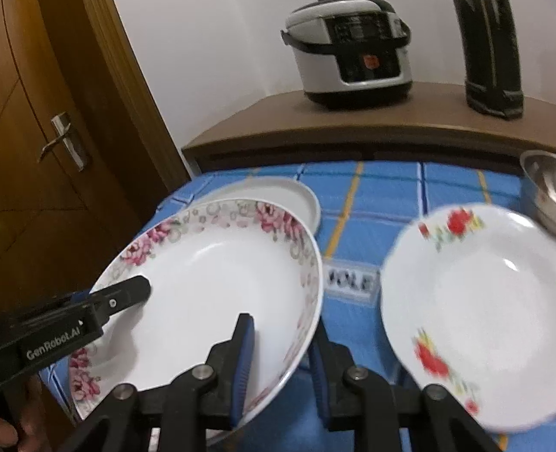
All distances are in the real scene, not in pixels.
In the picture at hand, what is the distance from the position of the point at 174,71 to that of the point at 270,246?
51.5 centimetres

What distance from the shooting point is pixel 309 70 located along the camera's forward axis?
0.392m

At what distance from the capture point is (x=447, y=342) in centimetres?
12.7

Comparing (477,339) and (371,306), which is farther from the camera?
(371,306)

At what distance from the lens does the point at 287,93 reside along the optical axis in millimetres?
718

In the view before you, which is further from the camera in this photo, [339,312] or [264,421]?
[339,312]

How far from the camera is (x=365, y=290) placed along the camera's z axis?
185mm

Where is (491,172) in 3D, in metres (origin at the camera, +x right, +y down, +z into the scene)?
(0.271, -0.078, 0.251)

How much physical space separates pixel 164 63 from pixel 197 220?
0.454 m

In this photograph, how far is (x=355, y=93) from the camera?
1.233ft

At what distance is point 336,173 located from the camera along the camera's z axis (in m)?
0.328

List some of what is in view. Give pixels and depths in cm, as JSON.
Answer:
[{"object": "red-flowered plate", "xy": [488, 319], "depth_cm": 12.7}]

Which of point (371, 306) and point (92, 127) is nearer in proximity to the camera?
point (371, 306)

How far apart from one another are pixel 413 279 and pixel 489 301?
64 millimetres

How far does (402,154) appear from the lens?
13.24 inches

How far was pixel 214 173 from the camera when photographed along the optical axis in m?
0.445

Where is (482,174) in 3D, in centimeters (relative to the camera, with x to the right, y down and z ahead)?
(25.3, -7.3, 25.1)

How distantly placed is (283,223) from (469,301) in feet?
0.463
